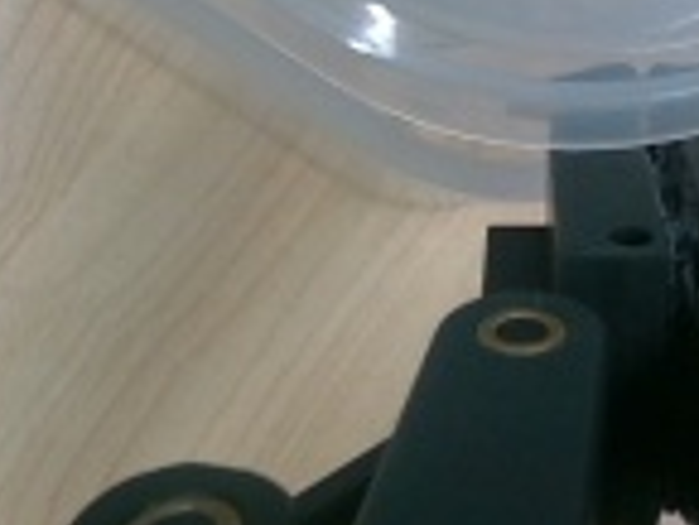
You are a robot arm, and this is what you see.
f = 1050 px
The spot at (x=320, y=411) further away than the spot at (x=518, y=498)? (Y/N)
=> Y
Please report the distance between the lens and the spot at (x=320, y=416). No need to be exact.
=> 220 millimetres
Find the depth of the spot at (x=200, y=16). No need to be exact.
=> 220 millimetres
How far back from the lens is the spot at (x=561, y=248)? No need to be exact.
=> 86 millimetres
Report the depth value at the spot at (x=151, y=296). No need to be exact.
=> 220 millimetres
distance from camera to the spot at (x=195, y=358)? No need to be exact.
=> 220 millimetres
